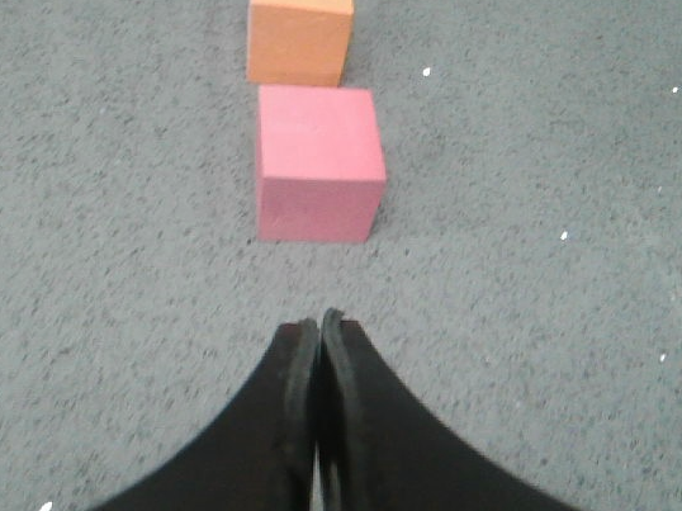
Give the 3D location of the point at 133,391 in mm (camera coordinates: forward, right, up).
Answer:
(282, -93, -61)

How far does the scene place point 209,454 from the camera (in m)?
0.076

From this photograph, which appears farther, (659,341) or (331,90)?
(659,341)

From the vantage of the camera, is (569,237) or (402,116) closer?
(569,237)

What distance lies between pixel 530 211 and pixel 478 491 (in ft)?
1.093

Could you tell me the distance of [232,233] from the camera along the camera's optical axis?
13.06 inches

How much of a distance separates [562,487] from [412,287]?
0.115 m

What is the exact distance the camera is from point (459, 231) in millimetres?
360

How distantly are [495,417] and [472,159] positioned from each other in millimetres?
160

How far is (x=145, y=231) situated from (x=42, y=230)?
0.165 ft

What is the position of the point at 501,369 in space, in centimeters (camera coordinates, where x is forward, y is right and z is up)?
(32.1, 8.0, -5.7)

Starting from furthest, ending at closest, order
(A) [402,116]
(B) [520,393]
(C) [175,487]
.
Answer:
(A) [402,116], (B) [520,393], (C) [175,487]

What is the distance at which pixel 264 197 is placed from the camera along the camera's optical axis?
29.8cm

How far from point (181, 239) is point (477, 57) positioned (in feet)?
0.822

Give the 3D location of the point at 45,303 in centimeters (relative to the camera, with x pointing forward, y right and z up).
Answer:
(29.6, -14.1, -2.3)

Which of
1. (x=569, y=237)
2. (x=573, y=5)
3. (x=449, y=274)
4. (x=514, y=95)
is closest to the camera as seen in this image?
(x=449, y=274)

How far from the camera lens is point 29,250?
30.8 centimetres

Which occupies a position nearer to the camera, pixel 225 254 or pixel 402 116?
pixel 225 254

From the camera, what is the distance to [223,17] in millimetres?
418

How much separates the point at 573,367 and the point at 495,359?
4.1 centimetres

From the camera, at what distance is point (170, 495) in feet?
0.211

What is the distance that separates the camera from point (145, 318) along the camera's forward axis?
30.0cm

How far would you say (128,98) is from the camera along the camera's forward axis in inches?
14.44
